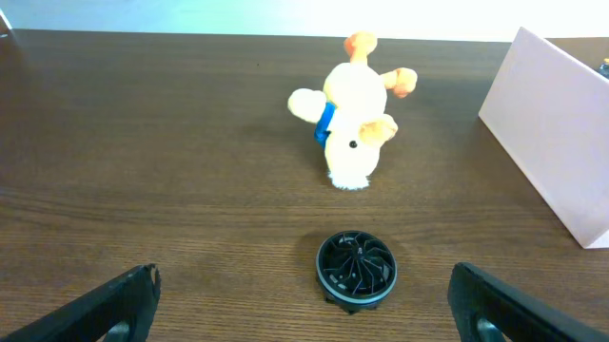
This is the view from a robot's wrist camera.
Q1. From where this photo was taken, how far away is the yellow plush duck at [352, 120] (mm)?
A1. That's 270mm.

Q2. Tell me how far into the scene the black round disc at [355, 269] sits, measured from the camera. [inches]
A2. Looks like 7.7in.

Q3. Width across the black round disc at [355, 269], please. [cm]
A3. Approximately 5.1cm.

